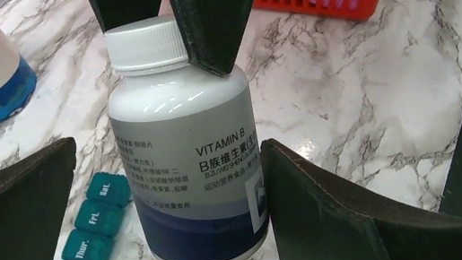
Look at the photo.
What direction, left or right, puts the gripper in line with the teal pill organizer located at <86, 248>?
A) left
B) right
A)
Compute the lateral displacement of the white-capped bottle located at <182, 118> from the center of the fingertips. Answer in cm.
Right 0.7 cm.
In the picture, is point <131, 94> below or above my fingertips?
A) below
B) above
B)
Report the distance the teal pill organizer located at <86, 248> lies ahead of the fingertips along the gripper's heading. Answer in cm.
2.0 cm.
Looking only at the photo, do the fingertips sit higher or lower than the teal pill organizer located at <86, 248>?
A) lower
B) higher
B)
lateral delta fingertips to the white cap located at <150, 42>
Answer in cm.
Left 0.3 cm.
